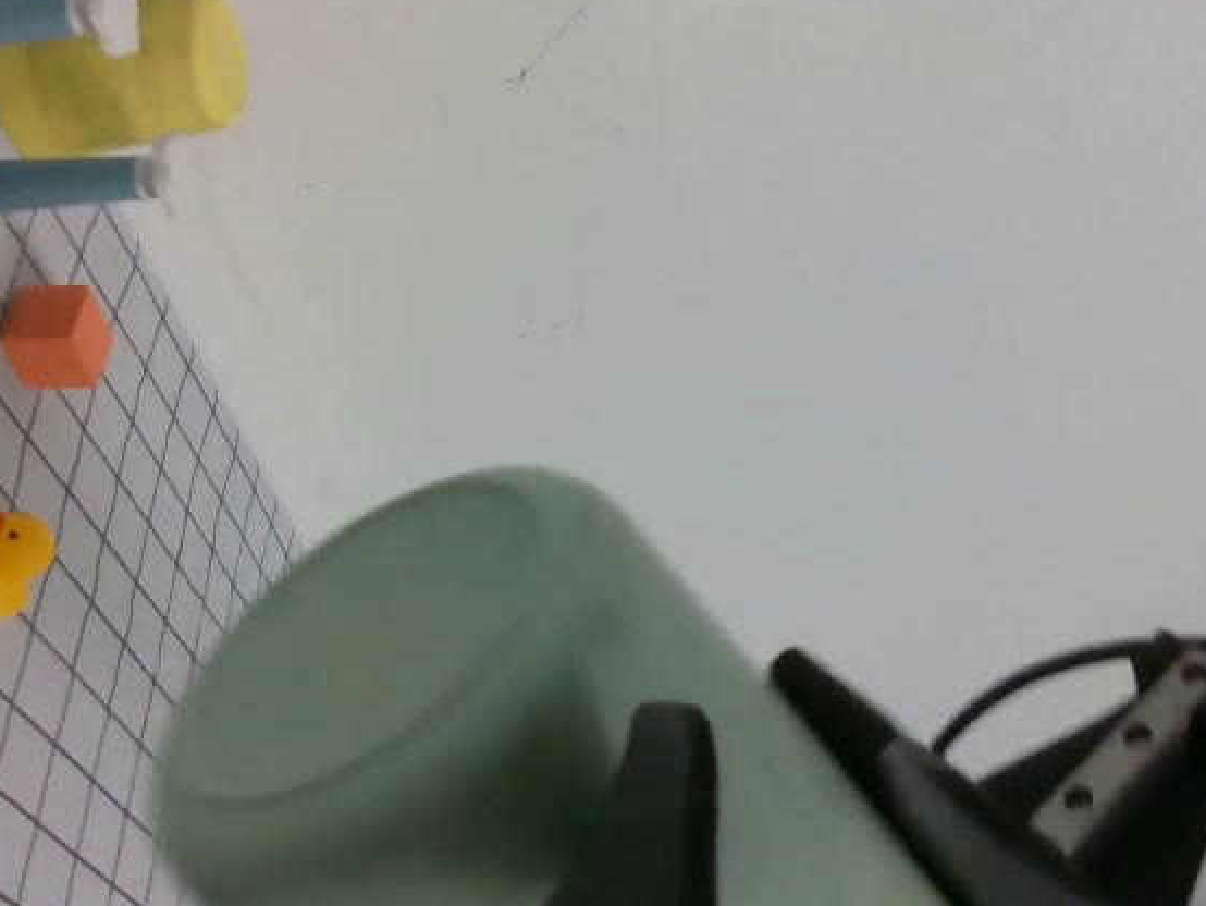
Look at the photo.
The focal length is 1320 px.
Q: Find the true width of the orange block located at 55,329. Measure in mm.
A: 52 mm.
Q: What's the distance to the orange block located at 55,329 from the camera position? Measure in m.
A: 0.617 m.
